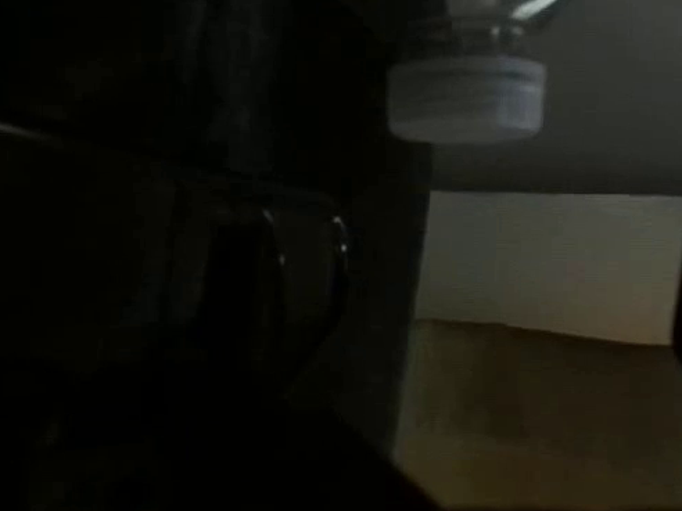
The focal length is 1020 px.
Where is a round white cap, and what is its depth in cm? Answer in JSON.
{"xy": [462, 100], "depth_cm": 16.8}
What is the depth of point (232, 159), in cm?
27.7
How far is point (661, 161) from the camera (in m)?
0.782
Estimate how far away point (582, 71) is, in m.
0.805
